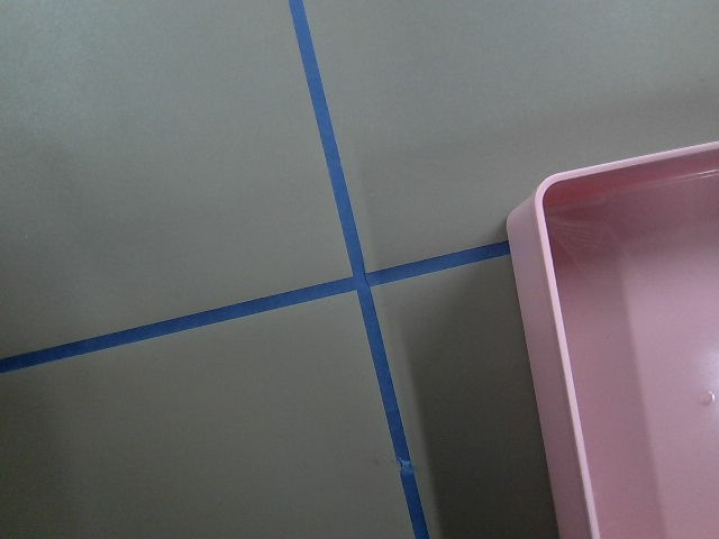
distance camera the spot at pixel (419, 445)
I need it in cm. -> 36.9 cm.
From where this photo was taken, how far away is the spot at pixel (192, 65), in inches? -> 14.4 in.
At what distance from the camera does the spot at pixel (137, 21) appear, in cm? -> 36.7 cm.
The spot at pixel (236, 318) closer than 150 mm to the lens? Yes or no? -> No.
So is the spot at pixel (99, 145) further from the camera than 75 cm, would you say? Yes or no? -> No.
